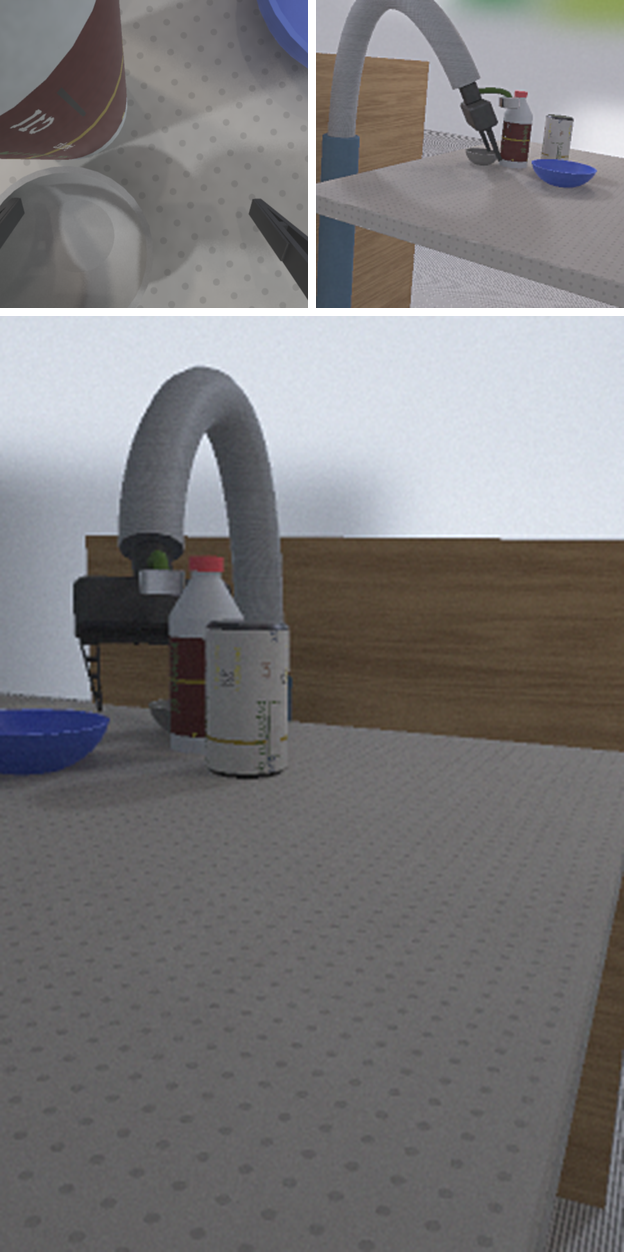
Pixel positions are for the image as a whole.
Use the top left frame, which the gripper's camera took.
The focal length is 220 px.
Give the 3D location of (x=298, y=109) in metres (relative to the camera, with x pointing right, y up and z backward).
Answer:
(0.087, 0.027, -0.145)

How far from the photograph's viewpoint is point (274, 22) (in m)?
0.108

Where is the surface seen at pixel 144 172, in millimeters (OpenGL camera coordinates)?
(-6, -11, -134)

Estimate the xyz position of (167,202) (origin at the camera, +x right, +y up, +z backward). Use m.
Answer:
(0.008, -0.029, -0.135)

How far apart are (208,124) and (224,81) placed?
28 millimetres

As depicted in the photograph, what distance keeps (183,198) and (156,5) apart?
0.119 metres

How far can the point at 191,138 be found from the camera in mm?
138

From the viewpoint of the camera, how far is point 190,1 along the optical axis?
14.0cm

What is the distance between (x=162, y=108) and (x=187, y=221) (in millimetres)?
69

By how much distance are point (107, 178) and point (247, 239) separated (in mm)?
94

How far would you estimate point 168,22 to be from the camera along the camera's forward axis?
0.455 ft

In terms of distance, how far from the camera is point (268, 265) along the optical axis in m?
0.140

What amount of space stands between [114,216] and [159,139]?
0.052m

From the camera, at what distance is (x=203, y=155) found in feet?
0.453

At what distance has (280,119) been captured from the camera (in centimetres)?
14.3

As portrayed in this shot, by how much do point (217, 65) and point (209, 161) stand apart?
59 millimetres

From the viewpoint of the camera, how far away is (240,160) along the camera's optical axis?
0.140 m

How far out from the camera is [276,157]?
0.142m
